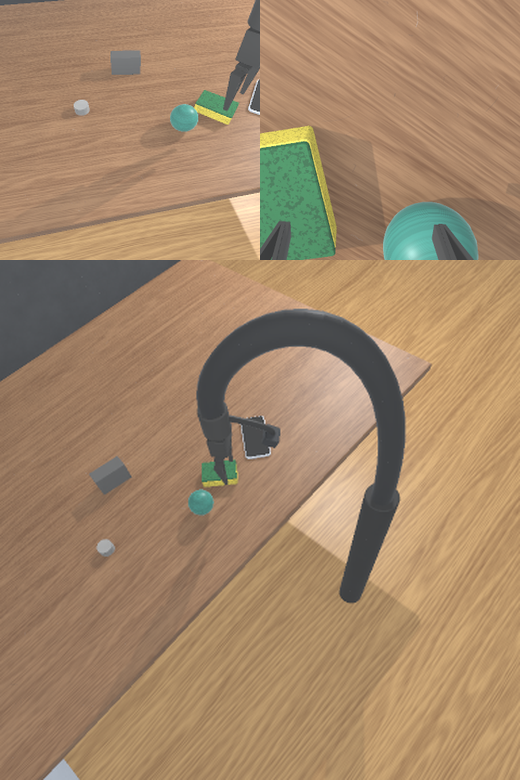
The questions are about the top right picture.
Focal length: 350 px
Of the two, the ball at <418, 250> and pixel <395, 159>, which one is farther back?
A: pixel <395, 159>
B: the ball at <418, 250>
A
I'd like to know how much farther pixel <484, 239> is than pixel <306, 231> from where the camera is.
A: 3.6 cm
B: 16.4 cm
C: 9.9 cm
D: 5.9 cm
D
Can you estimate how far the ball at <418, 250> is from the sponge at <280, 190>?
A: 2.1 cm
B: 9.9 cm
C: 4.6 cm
B
